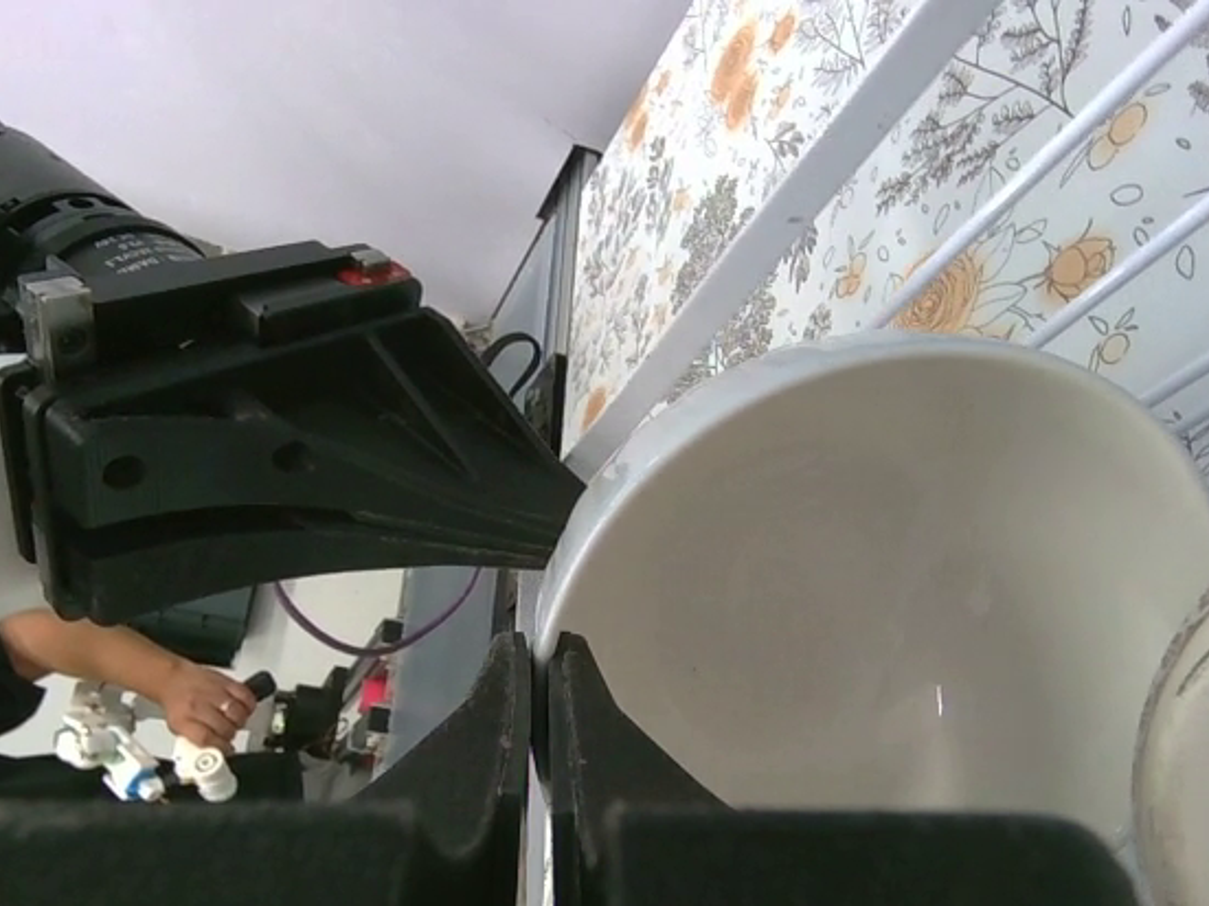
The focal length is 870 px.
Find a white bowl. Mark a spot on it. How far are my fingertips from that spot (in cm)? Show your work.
Where the fingertips would meet: pixel (545, 647), depth ≈ 14.9 cm
White bowl: pixel (891, 571), depth ≈ 16.7 cm
Forward = object depth − fingertip depth = 16.7 − 14.9 = 1.8 cm
Right of the fingertips ≈ 6.7 cm
Down from the fingertips ≈ -1.2 cm
Total distance = √(forward² + right² + down²) = √(1.8² + 6.7² + (-1.2)²) = 7.0 cm
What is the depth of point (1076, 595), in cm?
15.5
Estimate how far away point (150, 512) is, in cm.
17.4
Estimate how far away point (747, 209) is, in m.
0.428
